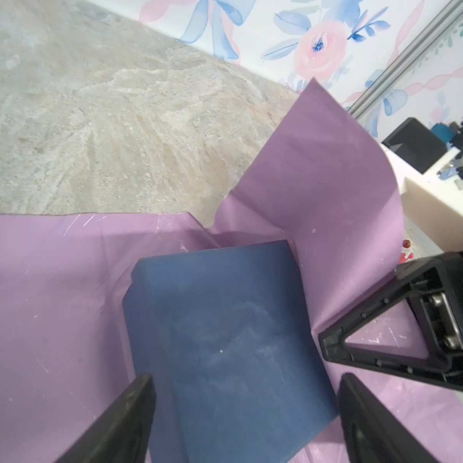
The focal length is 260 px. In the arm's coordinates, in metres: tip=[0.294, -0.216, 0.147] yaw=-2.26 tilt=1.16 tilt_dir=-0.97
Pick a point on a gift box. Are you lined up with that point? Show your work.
Gift box: at (229, 333)
Where the gripper would land if it went straight down: (192, 396)
Offset right in the picture ≈ 0.021 m
Offset up in the picture ≈ 0.033 m
Picture right, in the arm's axes = (cos(yaw), sin(yaw)) = (cos(-2.26), sin(-2.26)) = (-0.636, -0.772)
Picture up, in the arm's axes = (-sin(yaw), cos(yaw)) = (0.772, -0.636)
Move = offset right · picture right + offset up · picture up = 0.021 · (-0.636, -0.772) + 0.033 · (0.772, -0.636) = (0.012, -0.037) m
Goal = tip + move = (0.294, -0.216) + (0.012, -0.037) = (0.306, -0.253) m
Distance to move = √(0.012² + (-0.037)²) = 0.039 m
Lined up (within 0.02 m)? 0.039 ≥ 0.02, so no
